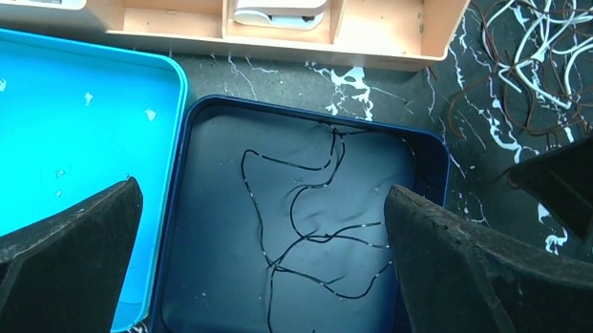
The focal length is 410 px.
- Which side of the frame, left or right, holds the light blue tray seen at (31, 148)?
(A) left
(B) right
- A
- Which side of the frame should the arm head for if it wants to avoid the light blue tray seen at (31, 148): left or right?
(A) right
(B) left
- A
